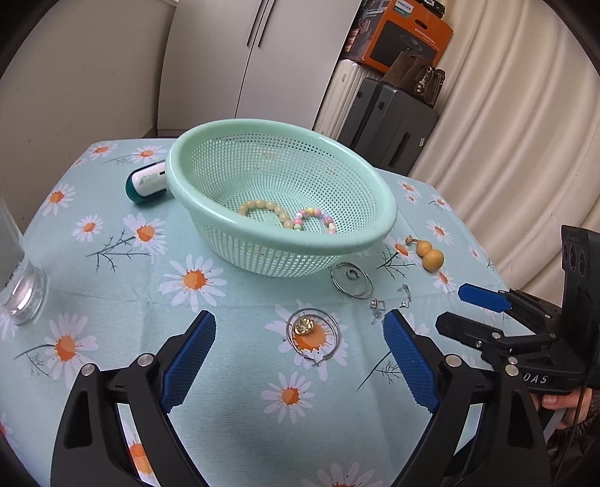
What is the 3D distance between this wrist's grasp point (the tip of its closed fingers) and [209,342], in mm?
55

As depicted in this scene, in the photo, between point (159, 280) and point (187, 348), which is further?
point (159, 280)

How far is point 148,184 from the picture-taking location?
7.66 inches

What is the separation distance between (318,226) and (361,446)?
22.3 cm

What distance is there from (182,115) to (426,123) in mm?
1384

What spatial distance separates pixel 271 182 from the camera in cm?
29.1

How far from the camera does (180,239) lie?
0.198 meters

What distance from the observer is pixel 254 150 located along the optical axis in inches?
10.38

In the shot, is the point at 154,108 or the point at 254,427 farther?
the point at 154,108

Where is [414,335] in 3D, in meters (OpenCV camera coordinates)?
(0.048, 0.036, 0.087)

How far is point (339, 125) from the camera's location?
1186 mm

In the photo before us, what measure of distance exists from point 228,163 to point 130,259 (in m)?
0.155

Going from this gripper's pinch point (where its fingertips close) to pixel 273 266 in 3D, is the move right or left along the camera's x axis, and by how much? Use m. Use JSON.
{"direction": "left", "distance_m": 0.020}

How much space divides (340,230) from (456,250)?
0.824 feet

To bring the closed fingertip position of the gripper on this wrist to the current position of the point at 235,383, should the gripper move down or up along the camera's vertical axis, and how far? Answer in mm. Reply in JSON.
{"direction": "down", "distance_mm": 55}

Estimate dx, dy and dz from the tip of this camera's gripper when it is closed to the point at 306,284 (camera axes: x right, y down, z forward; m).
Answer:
(0.005, -0.005, 0.078)

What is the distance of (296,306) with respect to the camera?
0.190 meters

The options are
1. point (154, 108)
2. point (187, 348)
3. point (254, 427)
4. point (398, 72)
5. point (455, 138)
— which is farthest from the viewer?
point (154, 108)

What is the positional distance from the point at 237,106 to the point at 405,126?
0.953m

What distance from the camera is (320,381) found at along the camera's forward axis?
0.498 feet

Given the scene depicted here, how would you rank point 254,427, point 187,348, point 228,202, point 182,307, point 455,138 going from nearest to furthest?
point 187,348
point 254,427
point 182,307
point 228,202
point 455,138

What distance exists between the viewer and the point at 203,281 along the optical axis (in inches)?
7.03

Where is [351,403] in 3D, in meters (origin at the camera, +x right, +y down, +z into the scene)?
(0.038, 0.114, 0.144)

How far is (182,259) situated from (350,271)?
16.5 cm

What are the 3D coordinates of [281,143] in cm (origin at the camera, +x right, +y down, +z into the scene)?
(-2.5, -13.6, 26.9)

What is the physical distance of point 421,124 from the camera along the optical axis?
93.2 cm

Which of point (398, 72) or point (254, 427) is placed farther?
point (398, 72)
